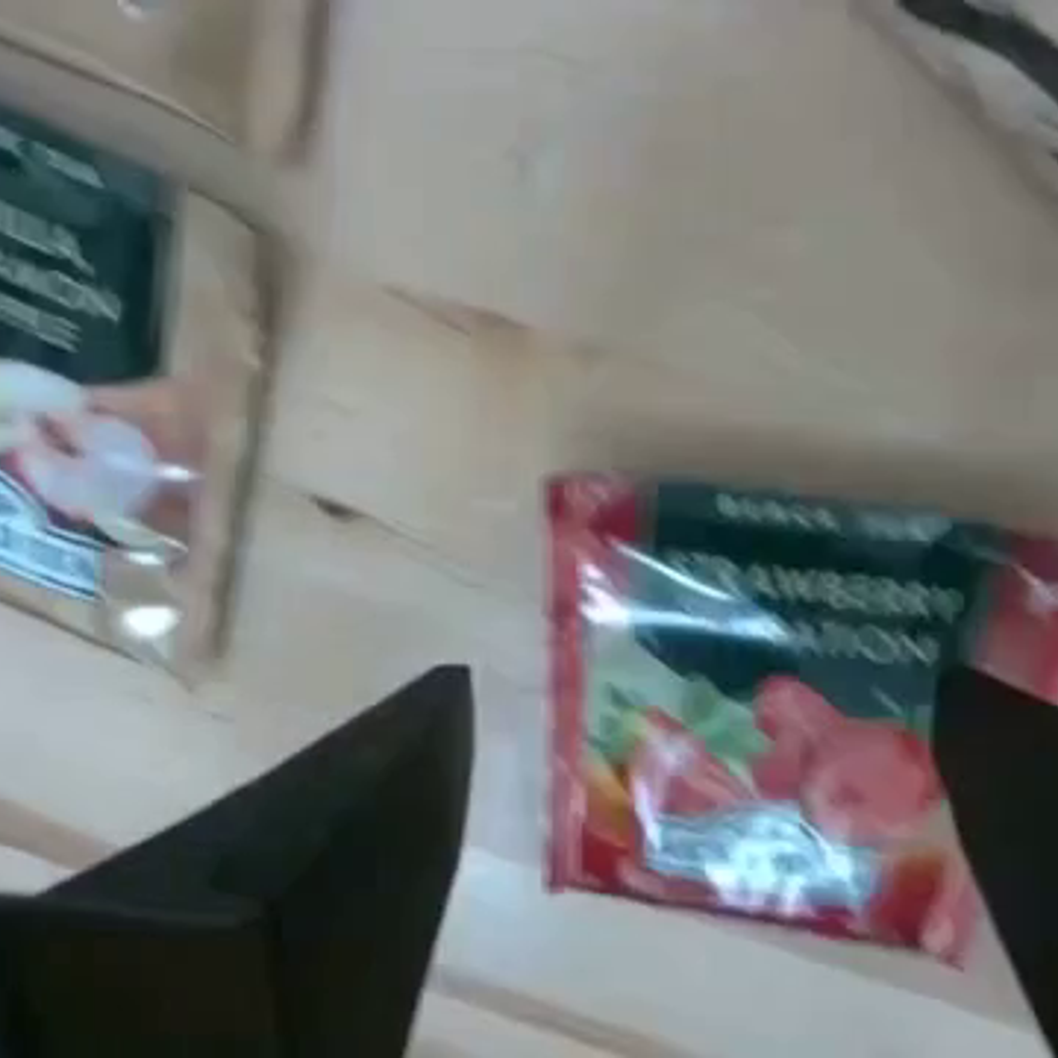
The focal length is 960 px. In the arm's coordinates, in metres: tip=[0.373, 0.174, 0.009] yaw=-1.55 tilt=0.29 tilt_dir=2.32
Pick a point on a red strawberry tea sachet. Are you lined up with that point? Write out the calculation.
Red strawberry tea sachet: at (765, 612)
Going straight down, the gripper lands at: (721, 632)
Offset right in the picture ≈ 0.005 m
Offset up in the picture ≈ 0.004 m
Picture right, in the arm's axes = (cos(yaw), sin(yaw)) = (cos(-1.55), sin(-1.55)) = (0.021, -1.000)
Picture up, in the arm's axes = (-sin(yaw), cos(yaw)) = (1.000, 0.021)
Move = offset right × picture right + offset up × picture up = 0.005 × (0.021, -1.000) + 0.004 × (1.000, 0.021) = (0.004, -0.005) m
Goal = tip + move = (0.373, 0.174) + (0.004, -0.005) = (0.377, 0.169) m
Length of the move = √(0.004² + (-0.005)²) = 0.006 m
Lined up (within 0.02 m)? 0.006 < 0.02, so yes
